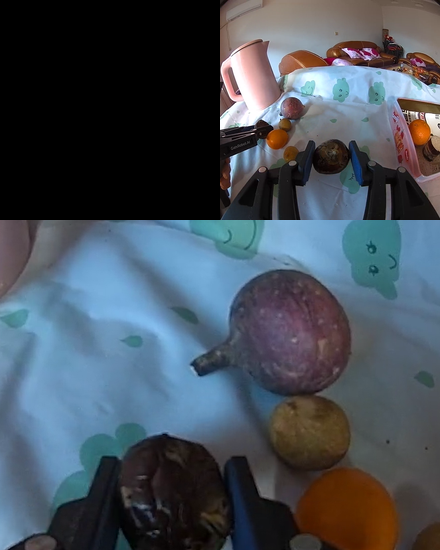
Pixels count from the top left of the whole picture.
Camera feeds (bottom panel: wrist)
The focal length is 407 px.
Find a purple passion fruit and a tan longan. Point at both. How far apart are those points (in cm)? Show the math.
Purple passion fruit: at (289, 330), depth ≈ 13.1 cm
Tan longan: at (309, 431), depth ≈ 12.7 cm
Offset across the image ≈ 3.4 cm
Depth offset = 13.1 - 12.7 = 0.4 cm
Straight-line distance = √(offset across the image² + depth offset²) = √(3.4² + 0.4²) = 3.4 cm
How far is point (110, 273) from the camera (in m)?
0.188
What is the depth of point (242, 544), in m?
0.091
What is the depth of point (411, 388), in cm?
17.7
